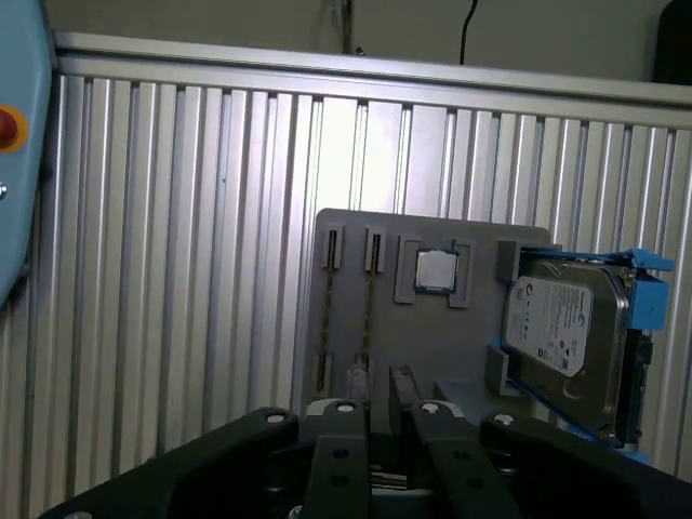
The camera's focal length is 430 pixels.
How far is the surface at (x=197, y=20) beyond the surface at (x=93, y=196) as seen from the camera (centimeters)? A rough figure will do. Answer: 65 cm
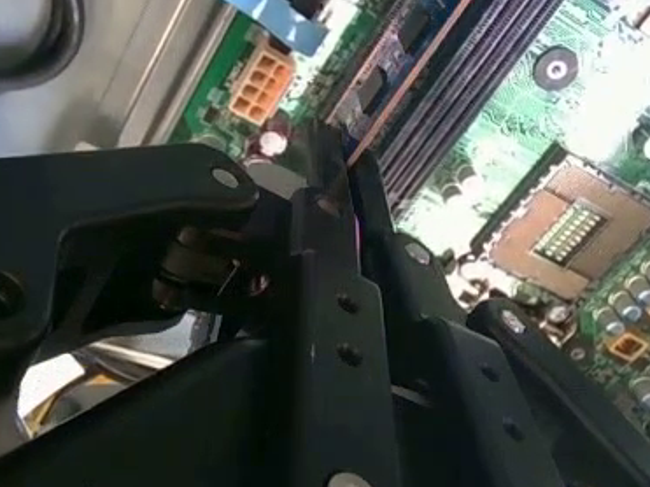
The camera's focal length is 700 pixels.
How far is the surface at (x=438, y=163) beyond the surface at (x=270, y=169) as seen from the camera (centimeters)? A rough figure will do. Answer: 6 cm
